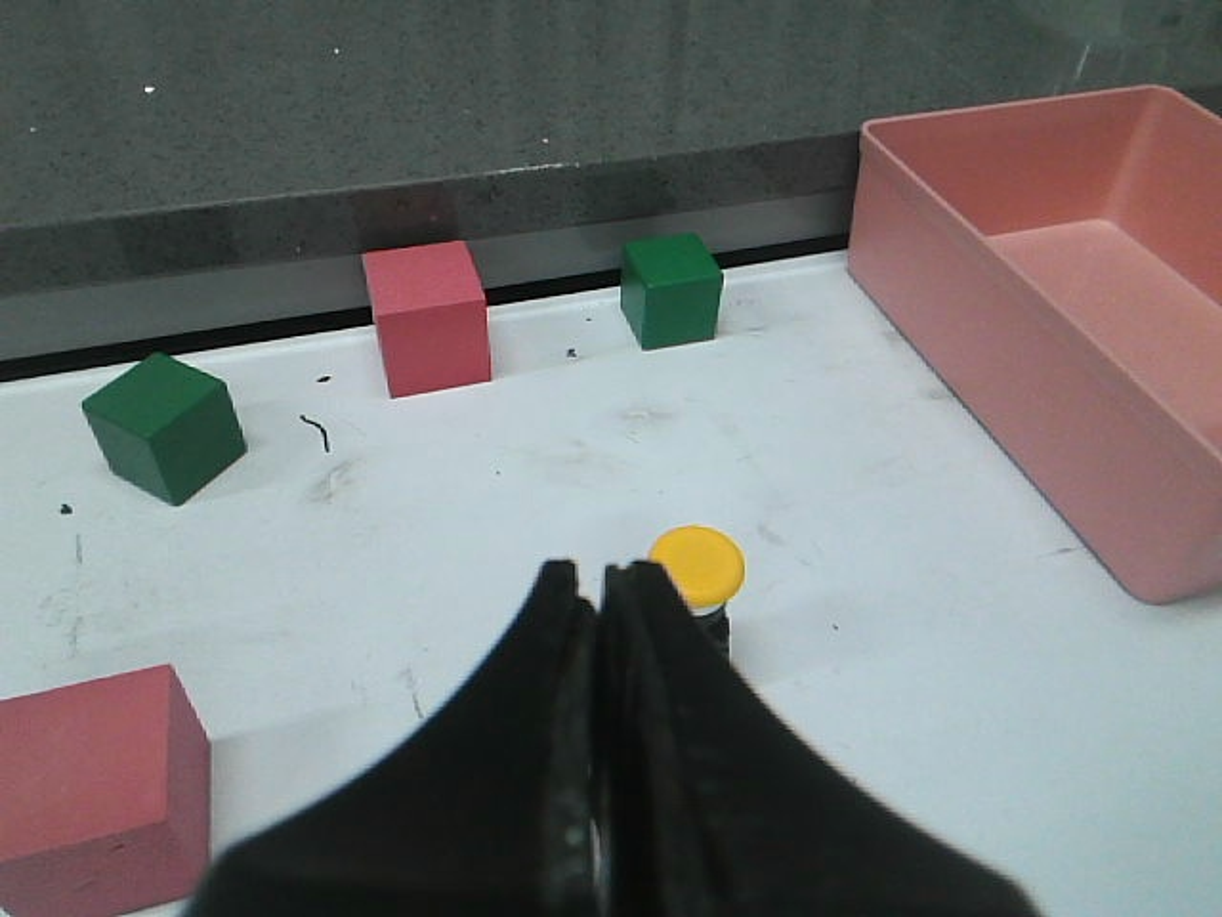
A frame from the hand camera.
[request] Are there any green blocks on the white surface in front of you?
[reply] Yes, there are green blocks on the white surface.
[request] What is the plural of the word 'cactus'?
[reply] Cacti or cactuses
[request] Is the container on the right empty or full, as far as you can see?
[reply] The part of the container I can see looks empty.
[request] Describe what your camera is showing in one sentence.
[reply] Dark gripper fingers reach over a scuffed white surface holding green and pink blocks, a small object with a round yellow top, and an open pink container on the right.
[request] How long is the pink cube at pixel (430, 318) from one end to the other in mm? Just the number.
[reply] 85
